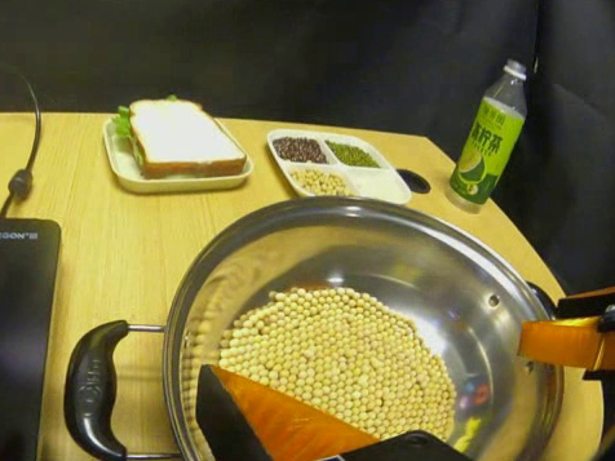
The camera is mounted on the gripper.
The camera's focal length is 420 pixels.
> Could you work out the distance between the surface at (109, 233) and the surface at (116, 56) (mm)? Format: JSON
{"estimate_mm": 349}
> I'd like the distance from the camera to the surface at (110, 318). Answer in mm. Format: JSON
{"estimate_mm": 241}
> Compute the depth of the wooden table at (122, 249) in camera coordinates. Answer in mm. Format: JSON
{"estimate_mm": 293}
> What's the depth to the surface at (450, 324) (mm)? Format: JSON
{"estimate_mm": 308}
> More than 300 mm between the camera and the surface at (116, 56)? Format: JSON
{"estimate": true}
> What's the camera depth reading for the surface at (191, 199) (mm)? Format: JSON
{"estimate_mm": 371}
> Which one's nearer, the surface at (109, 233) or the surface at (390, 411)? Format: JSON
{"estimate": "surface at (390, 411)"}
